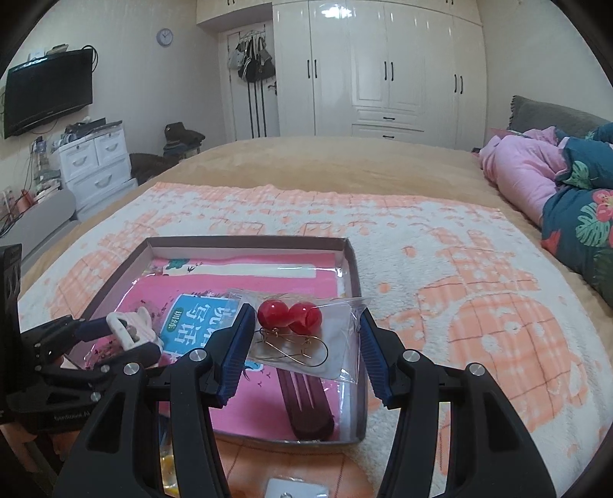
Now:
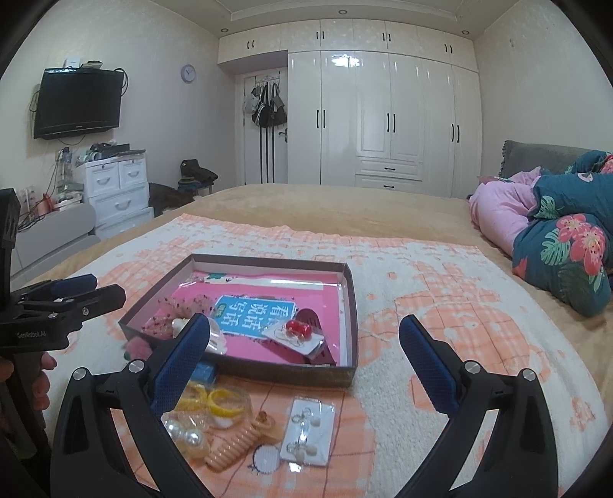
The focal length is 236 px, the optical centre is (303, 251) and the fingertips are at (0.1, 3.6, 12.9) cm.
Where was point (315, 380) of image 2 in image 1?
[300, 448]
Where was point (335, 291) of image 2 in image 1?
[332, 279]
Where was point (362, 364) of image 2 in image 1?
[372, 409]
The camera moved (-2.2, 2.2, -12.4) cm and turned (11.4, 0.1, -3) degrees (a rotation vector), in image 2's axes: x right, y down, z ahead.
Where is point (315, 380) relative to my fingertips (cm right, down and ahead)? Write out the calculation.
In image 1: (300, 448)
Lens distortion: too large to triangulate
Depth ≈ 21.4 cm
Right of the camera ≈ 1.1 cm
Down from the camera ≈ 13.1 cm
From the fingertips = (right, down, depth) - fingertips = (1.1, 13.1, 21.4) - (0.1, 3.6, 12.9) = (1.0, 9.5, 8.5) cm
Would the fingertips close on that exact spot? no
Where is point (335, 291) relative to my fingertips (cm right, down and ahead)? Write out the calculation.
In image 1: (332, 279)
Lens distortion: small
With the camera's turn undone = (332, 279) rotated by (-11.4, -0.1, 3) degrees = (330, 330)
Disparity in y = 330 - 291 = 39 px
Pixels from centre = 330 - 251 = 79 px
Depth = (focal length · move down - pixels from centre · move ahead) / disparity = (236 · 2.2 - 79 · (-12.4)) / 39 = (519.2 - (-979.6)) / 39 = 1498.8 / 39 = 38.4 cm
Right of the camera = (x - centre x) · depth / focal length = (335 - 303) · 38.4 / 236 = 5.2 cm
Down from the camera = (y - centre y) · depth / focal length = (291 - 251) · 38.4 / 236 = 6.5 cm
From the fingertips = (right, down, depth) - fingertips = (5.2, 6.5, 38.4) - (0.1, 3.6, 12.9) = (5.1, 2.9, 25.5) cm
Would the fingertips close on that exact spot? no
